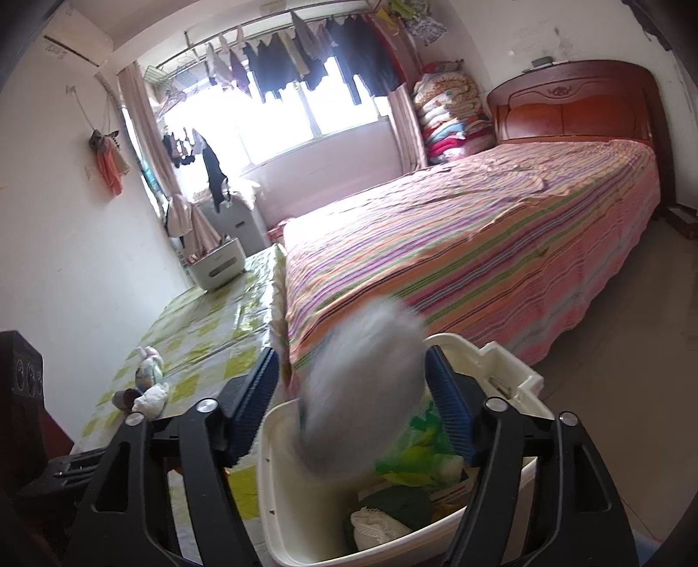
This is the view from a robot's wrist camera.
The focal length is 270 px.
[request] the point at 410,155 or the point at 241,189 nearer to camera
Format: JSON
[reply] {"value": "point at 241,189"}
[request] Estimate the camera's range to the point at 438,152. Report lengths in meters. Format: JSON
[reply] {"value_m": 2.370}
[request] Say the depth of the point at 411,254. Report lengths in meters. Format: JSON
[reply] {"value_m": 0.449}
[request] How far off is the point at 438,152 from the point at 374,278? Report lengths in meters. Format: JSON
[reply] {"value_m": 2.507}
[request] Next: the point at 374,278 or the point at 227,327, which is closer to the camera? Format: JSON
[reply] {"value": "point at 374,278"}
[request] Quick one: depth of the point at 552,194? Report lengths in meters. Format: JSON
[reply] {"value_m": 0.487}
[request] Let me check the distance from the point at 411,254 to the point at 410,155. Report lengths in meters. Format: JSON
[reply] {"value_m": 2.618}
[request] Length of the straight line joining the point at 552,194 and the point at 241,189? Report lengths in meters. Format: JSON
[reply] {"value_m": 2.208}
